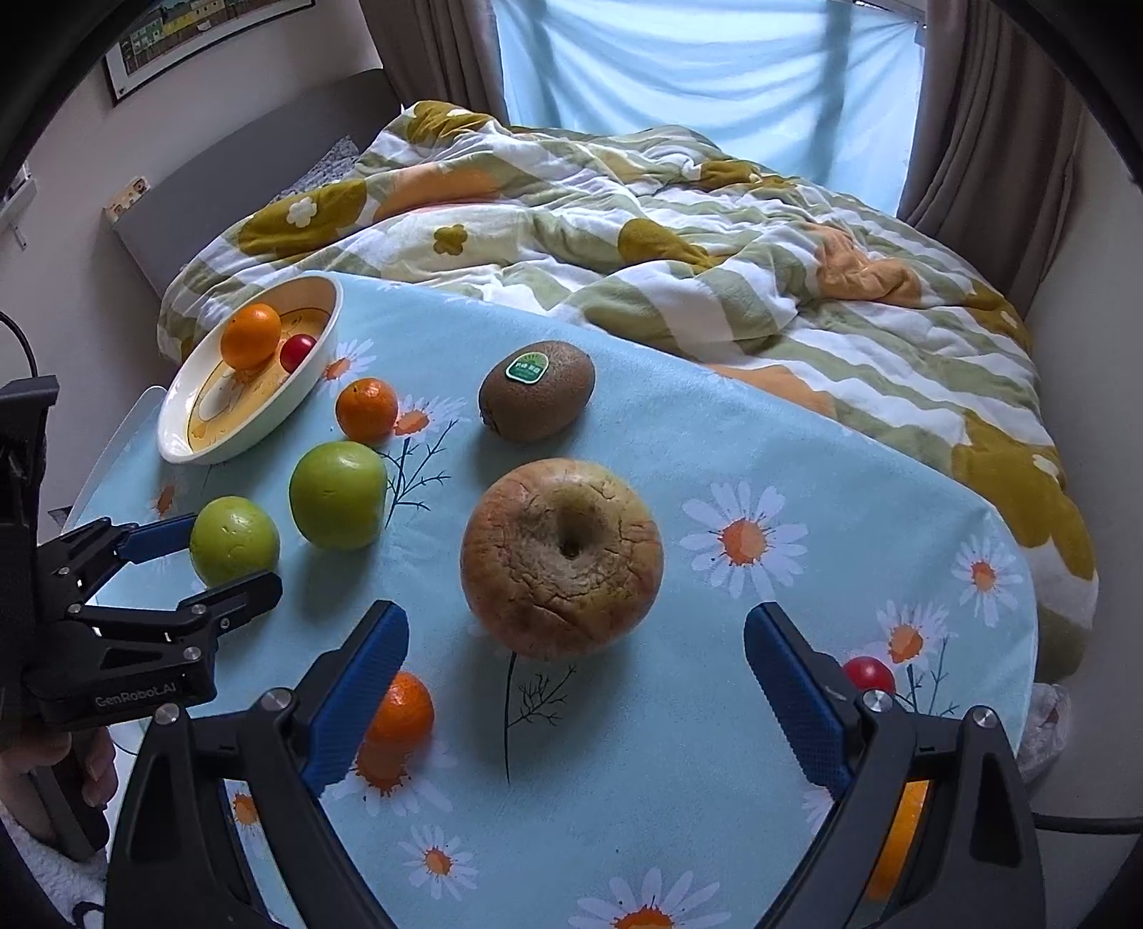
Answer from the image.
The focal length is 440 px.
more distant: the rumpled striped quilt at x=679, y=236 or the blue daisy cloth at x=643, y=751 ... rumpled striped quilt
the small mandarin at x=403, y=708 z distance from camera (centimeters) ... 14.2
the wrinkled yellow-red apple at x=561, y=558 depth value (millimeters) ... 139
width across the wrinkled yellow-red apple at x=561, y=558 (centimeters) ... 6.8
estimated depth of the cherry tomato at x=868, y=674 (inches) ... 5.2
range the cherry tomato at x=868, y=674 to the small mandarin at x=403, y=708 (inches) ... 7.1
